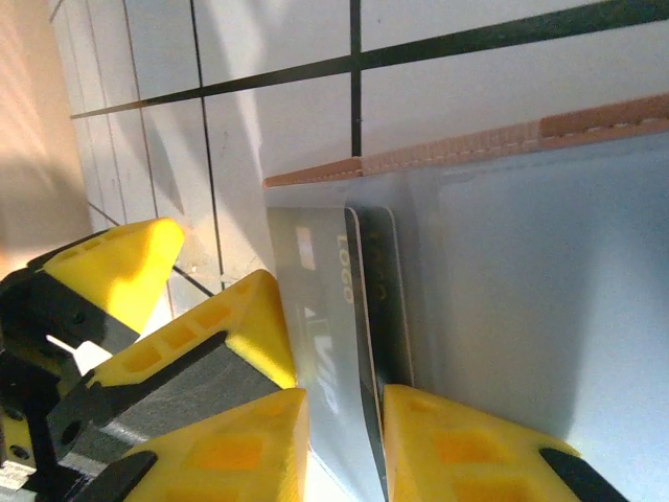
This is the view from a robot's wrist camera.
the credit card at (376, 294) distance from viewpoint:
9.3 cm
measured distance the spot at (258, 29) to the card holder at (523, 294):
11.4 cm
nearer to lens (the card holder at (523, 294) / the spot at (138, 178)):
The card holder at (523, 294)
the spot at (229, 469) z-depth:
6.0 cm
